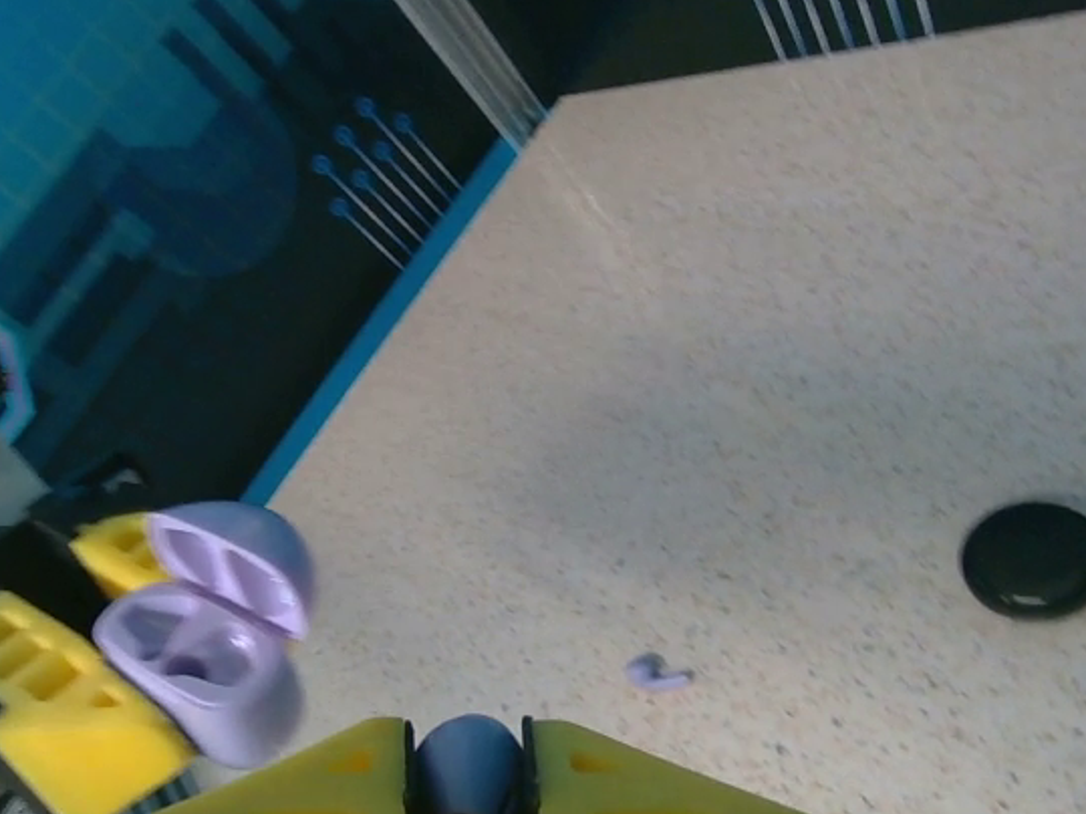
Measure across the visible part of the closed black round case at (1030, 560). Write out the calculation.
Actual size ≈ 4.7 cm
Endpoints: (1030, 500), (1030, 619)
Apparent size = 619 − 500 = 119 px
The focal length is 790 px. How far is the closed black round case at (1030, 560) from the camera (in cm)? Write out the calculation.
Distance = focal length × actual size ÷ apparent size = 790 × 4.7 ÷ 119 = 31.2 cm
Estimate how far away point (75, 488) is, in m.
0.219
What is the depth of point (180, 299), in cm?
73.5
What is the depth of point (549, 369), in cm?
58.5
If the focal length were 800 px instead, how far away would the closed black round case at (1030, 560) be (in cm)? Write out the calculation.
Distance = focal length × actual size ÷ apparent size = 800 × 4.7 ÷ 119 = 31.6 cm
